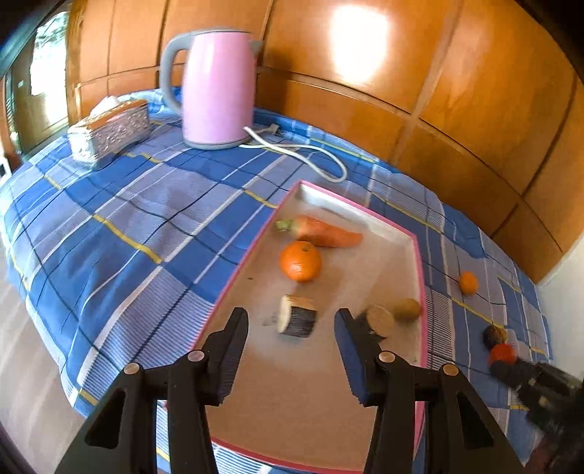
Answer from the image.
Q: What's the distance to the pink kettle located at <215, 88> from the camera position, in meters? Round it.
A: 0.29 meters
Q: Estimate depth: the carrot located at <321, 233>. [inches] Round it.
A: 9 inches
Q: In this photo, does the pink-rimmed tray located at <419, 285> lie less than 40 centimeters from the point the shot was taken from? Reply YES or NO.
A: YES
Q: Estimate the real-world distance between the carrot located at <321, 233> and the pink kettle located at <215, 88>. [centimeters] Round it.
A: 31 centimeters
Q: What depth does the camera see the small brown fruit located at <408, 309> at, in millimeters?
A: 204 millimeters
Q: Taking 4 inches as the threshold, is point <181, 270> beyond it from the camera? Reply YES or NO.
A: YES
